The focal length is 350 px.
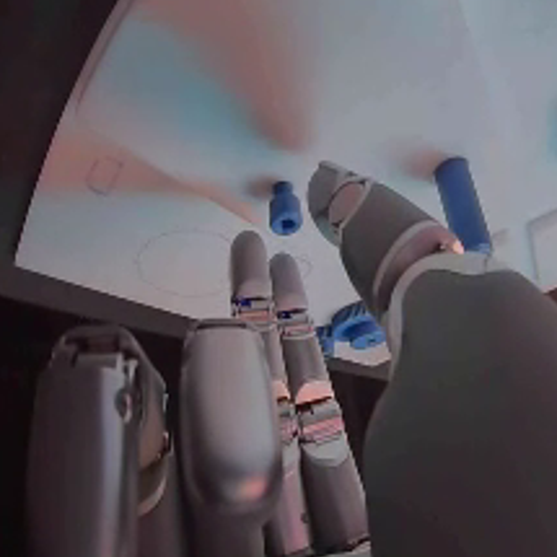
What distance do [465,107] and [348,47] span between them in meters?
0.056

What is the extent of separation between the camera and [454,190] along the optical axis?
133 millimetres

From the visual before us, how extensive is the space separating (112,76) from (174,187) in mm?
56

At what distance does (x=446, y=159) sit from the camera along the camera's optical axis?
0.150m

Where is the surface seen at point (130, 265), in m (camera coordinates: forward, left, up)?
(0.204, 0.088, 0.008)

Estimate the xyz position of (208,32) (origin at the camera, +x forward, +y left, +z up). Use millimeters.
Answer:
(102, 24, 61)

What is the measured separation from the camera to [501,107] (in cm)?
12.5

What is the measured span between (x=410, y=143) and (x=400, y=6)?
0.185 ft

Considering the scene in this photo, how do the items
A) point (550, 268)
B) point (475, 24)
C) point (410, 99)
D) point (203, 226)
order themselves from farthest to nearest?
point (550, 268), point (203, 226), point (410, 99), point (475, 24)

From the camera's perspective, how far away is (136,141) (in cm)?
13.0

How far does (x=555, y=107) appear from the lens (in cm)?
12.0

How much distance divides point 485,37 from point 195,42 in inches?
3.86

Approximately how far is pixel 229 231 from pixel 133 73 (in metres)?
0.089

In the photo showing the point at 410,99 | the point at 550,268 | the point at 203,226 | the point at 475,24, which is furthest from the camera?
the point at 550,268

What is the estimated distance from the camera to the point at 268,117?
13.1 cm

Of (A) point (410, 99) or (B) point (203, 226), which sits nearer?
(A) point (410, 99)

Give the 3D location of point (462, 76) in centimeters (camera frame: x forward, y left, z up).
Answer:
(11.5, -6.6, 6.6)

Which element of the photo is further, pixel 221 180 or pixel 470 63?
pixel 221 180

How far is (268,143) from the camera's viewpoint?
0.141 m

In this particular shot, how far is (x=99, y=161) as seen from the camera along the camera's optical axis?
14.5 cm

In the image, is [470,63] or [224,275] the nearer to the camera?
[470,63]

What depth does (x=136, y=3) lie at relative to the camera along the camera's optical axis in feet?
0.302

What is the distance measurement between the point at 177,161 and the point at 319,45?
66 mm
